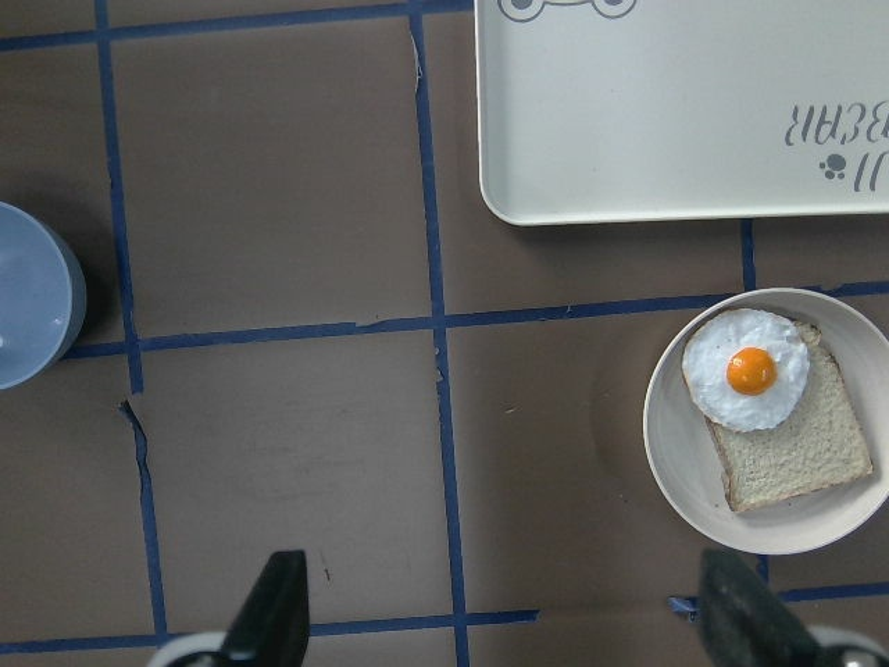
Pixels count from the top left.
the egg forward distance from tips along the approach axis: 0.305 m
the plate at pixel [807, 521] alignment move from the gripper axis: 0.258 m right / 0.120 m down
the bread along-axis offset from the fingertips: 0.315 m
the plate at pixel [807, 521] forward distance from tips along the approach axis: 0.318 m
